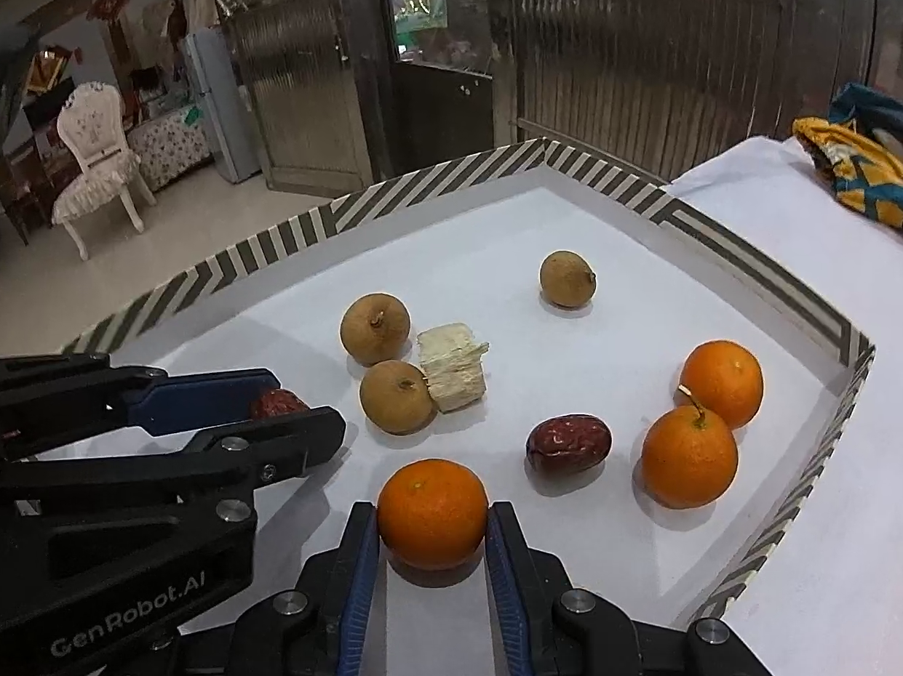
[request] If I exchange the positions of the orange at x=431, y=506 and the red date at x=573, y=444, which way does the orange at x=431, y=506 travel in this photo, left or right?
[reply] right
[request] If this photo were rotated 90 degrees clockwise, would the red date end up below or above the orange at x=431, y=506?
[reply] below
